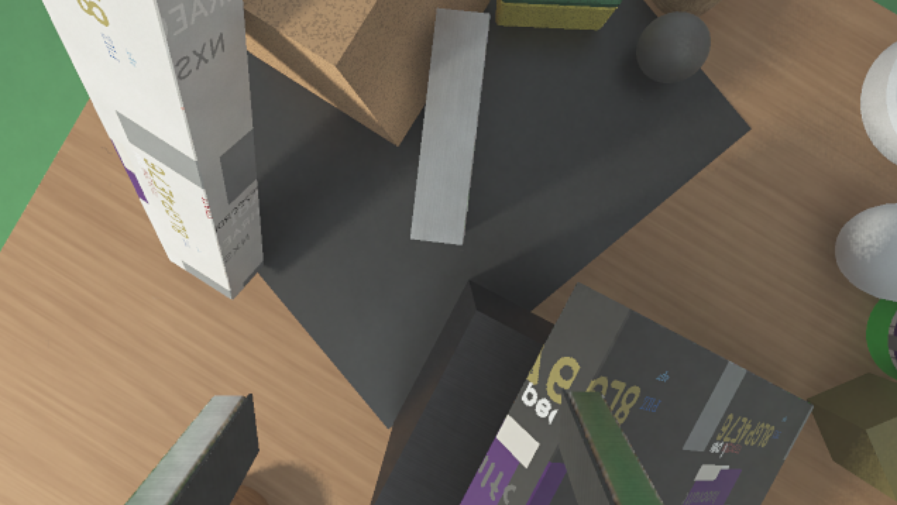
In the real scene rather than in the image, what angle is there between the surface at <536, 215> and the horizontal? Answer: Approximately 0 deg
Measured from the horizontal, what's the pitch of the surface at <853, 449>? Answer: Approximately 90 deg
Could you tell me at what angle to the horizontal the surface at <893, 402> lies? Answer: Approximately 90 deg
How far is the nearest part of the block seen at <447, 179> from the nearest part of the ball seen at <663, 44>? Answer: Approximately 4in
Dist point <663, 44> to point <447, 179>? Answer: Approximately 6in
